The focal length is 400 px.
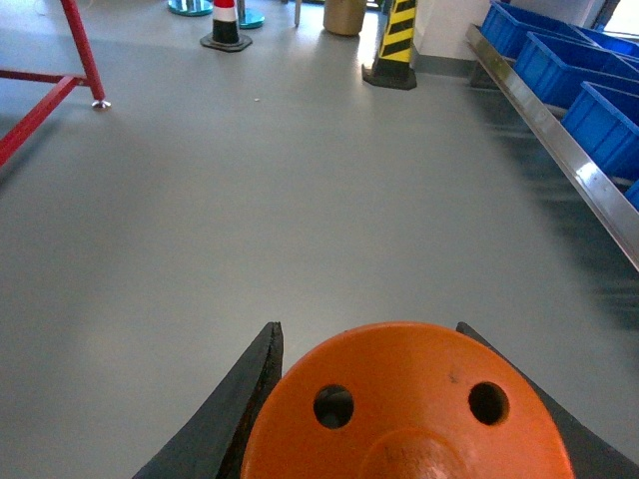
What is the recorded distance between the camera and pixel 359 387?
64mm

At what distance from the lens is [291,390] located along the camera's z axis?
65 millimetres

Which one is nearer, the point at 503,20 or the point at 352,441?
the point at 352,441

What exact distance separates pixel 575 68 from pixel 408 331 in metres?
2.00

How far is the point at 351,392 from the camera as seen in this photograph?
2.54 inches

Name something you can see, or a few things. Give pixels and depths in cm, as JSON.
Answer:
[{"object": "orange cap", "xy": [409, 398], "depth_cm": 6.5}]

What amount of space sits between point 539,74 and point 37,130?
2.24m

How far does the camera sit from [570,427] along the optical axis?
0.07 metres

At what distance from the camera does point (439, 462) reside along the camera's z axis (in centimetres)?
6.5

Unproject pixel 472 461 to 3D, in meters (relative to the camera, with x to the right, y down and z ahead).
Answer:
(0.024, 0.035, 0.065)

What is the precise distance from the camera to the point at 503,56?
2040 millimetres

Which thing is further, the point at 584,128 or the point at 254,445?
the point at 584,128

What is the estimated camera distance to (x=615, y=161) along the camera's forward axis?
4.449ft

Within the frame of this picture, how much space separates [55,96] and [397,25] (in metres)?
1.83

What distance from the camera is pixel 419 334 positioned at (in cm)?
6.6

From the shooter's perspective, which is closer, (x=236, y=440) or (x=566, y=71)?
(x=236, y=440)

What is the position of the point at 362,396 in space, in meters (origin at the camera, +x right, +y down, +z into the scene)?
(0.006, 0.024, 0.064)
